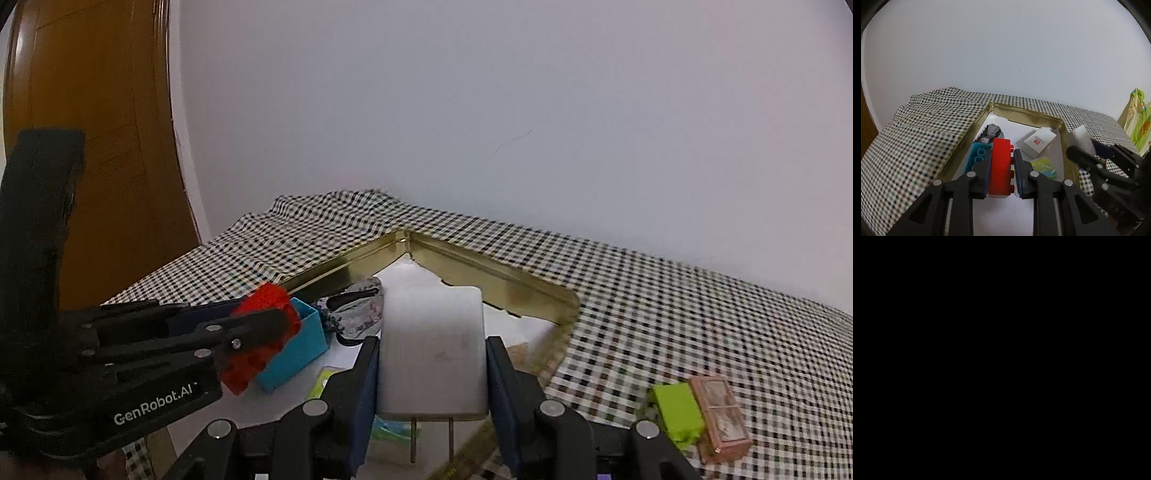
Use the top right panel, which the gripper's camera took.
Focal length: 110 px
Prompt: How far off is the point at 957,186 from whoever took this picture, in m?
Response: It's 0.059 m away.

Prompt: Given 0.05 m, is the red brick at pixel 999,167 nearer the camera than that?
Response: no

